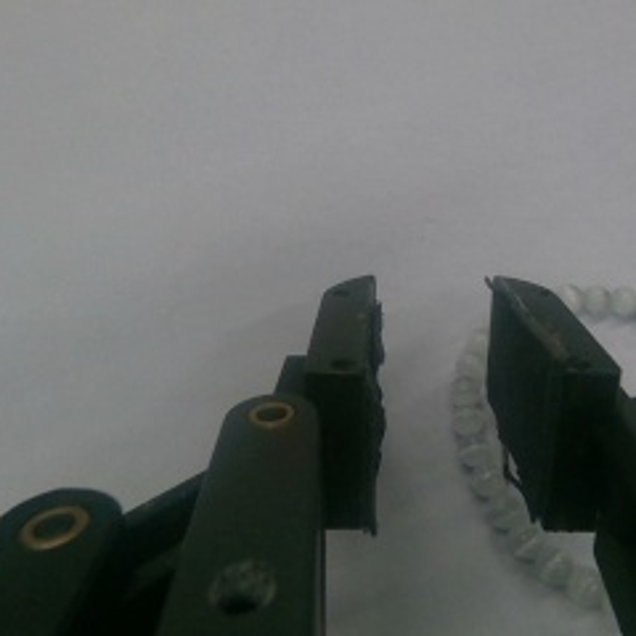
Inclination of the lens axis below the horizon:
59°
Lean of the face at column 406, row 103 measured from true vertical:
90°
